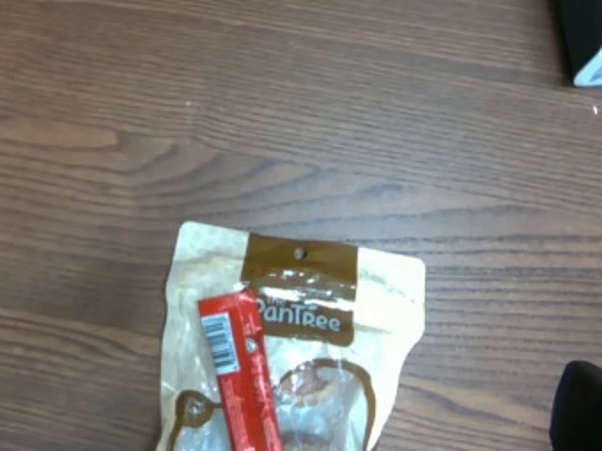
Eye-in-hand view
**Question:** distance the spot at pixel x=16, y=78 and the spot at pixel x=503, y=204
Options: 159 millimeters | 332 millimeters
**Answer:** 332 millimeters

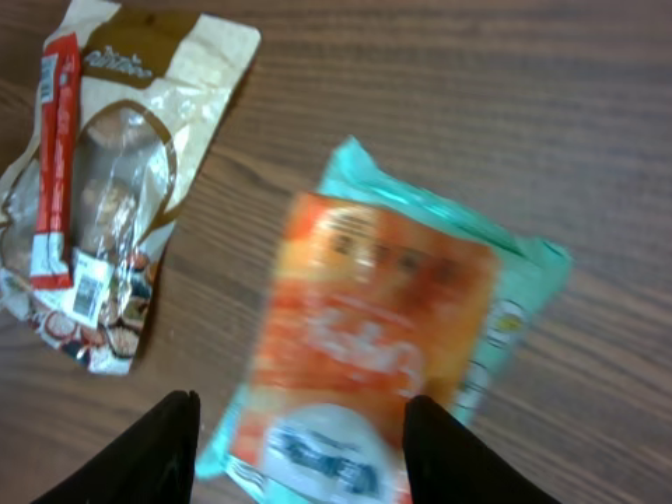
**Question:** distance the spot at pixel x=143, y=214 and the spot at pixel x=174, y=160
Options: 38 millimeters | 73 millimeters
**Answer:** 38 millimeters

